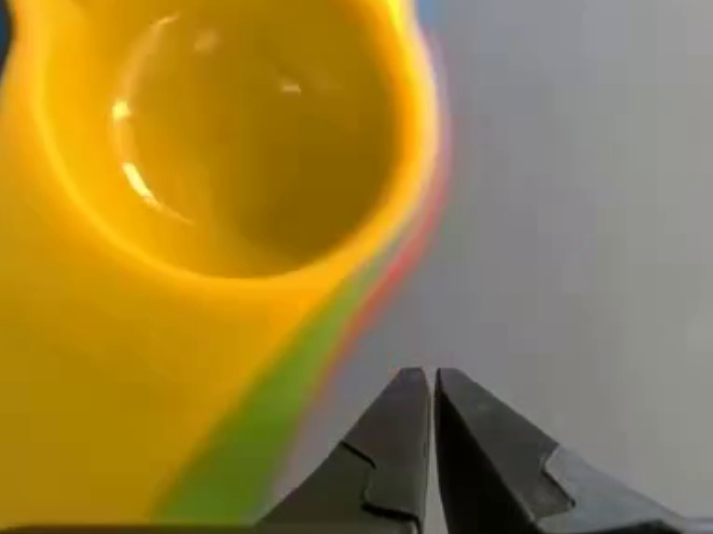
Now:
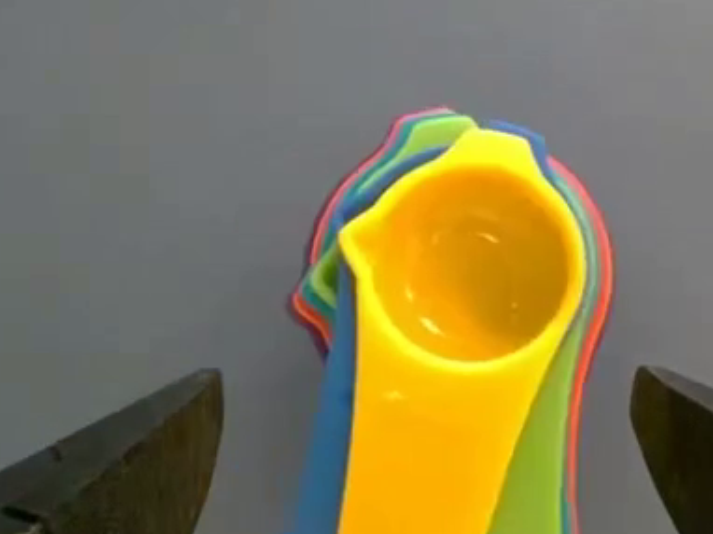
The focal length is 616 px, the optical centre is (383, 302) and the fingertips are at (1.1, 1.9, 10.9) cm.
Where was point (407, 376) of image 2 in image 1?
[58, 248]
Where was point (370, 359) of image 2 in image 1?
out of view
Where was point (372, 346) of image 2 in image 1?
[6, 170]
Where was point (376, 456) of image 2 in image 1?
out of view
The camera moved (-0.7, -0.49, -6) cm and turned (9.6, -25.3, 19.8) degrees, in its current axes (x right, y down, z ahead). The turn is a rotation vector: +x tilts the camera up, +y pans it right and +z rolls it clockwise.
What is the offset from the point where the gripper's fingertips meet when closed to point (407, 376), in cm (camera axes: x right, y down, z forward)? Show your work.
In image 1: (58, 248)
Lens distortion: small
Corrected for the turn = (58, 248) rotated by (-9.6, 25.3, -19.8) degrees = (368, 409)
Disparity in x = 368 - 407 = -39 px
Pixels from centre = 368 - 383 = -15 px
Depth = (focal length · move right - pixels from centre · move ahead) / disparity = (616 · (-0.7) - (-15) · (-6)) / (-39) = (-431.2 - 90) / (-39) = -521.2 / (-39) = 13.4 cm
Right of the camera = (x - centre x) · depth / focal length = (407 - 383) · 13.4 / 616 = 0.5 cm
Down from the camera = (y - centre y) · depth / focal length = (376 - 302) · 13.4 / 616 = 1.6 cm
From the fingertips = (right, down, depth) - fingertips = (0.5, 1.6, 13.4) - (1.1, 1.9, 10.9) = (-0.6, -0.3, 2.5) cm
Is that point where the fingertips would close? no
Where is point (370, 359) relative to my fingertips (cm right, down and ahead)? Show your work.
In image 1: out of view, so can't triangulate
Depth by eye ≈ 13.6 cm
Right of the camera = (x - centre x) · depth / focal length = (370 - 383) · 13.6 / 616 = -0.3 cm
Down from the camera = (y - centre y) · depth / focal length = (359 - 302) · 13.6 / 616 = 1.3 cm
From the fingertips = (right, down, depth) - fingertips = (-0.3, 1.3, 13.6) - (1.1, 1.9, 10.9) = (-1.4, -0.6, 2.7) cm
Is that point where the fingertips would close? no
